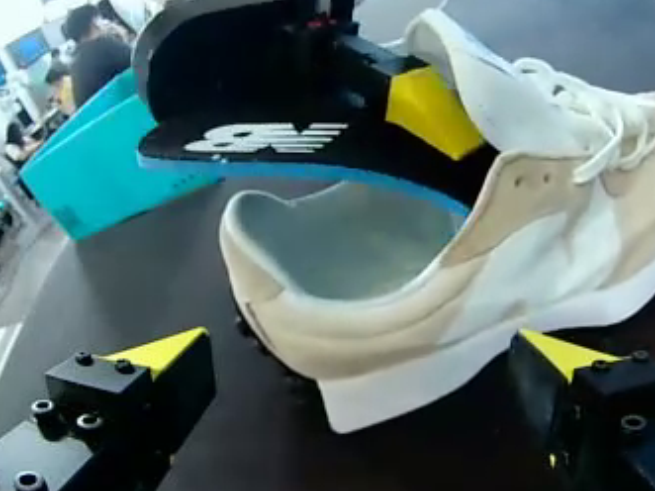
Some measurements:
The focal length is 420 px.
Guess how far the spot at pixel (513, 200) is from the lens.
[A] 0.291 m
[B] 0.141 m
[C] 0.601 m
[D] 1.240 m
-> [B] 0.141 m
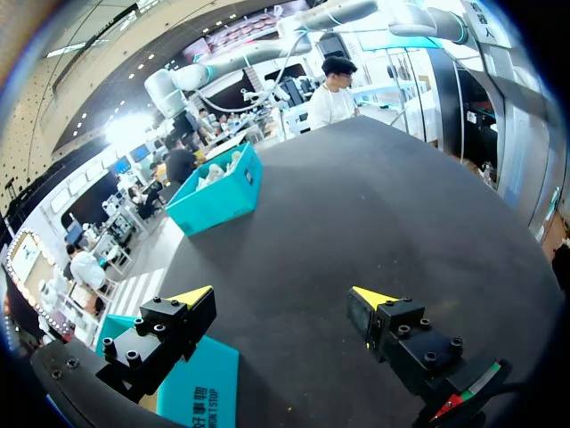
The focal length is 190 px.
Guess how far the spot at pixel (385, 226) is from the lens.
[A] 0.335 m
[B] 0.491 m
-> [A] 0.335 m
